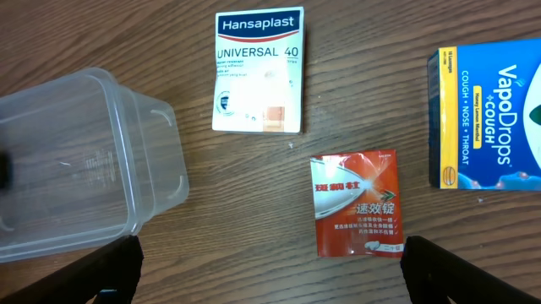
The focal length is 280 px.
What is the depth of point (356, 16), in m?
0.252
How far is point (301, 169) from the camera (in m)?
0.268
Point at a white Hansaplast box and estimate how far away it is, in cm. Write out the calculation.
Pixel: (259, 35)
Edges: (216, 68), (301, 70)
Span in the image = sqrt((301 - 216)**2 + (70 - 68)**2) = 85 px
True span ~ 7.5 cm
Depth = focal length * true span / span in the image = 280 * 7.5 / 85 = 24.7 cm
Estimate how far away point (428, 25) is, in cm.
23.9
